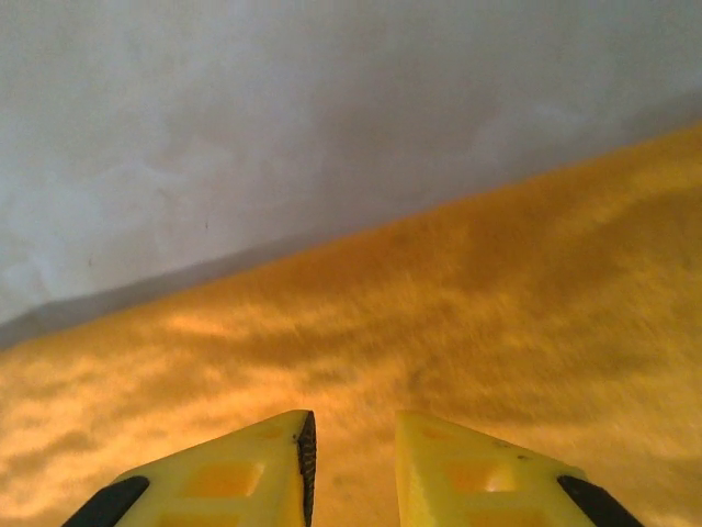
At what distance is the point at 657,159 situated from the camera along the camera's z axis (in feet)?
0.23

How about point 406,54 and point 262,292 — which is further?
point 262,292

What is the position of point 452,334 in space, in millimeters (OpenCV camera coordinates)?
(22, 14, 92)

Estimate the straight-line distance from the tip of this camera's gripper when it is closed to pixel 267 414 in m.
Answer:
0.03

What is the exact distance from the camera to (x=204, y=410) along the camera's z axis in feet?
0.37

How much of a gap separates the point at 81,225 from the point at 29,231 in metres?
0.02

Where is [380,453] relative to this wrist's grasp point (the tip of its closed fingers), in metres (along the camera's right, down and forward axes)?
(0.007, 0.011, 0.015)

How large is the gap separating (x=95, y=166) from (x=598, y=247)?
0.351 feet

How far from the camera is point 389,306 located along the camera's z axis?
9.3cm

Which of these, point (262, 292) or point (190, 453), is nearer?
point (190, 453)

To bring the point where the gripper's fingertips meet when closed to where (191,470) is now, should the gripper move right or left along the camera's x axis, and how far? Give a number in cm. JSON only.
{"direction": "left", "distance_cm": 2.5}

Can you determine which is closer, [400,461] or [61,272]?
[400,461]

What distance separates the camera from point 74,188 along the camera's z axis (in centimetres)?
10.1

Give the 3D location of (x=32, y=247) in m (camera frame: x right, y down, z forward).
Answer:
(-0.082, -0.005, 0.110)

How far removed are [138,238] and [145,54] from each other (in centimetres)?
4.1

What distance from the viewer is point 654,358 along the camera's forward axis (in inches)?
3.33

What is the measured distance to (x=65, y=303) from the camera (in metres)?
0.12

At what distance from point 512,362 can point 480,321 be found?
12 mm

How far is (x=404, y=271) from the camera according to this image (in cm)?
9.0

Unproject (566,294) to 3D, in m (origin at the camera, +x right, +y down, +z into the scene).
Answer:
(0.042, 0.005, 0.083)

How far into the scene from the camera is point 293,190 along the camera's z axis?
0.09m

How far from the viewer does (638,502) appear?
0.322 feet

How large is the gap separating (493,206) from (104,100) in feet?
0.27

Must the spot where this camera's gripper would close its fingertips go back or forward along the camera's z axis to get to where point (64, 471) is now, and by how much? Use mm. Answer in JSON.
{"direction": "forward", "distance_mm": 42}
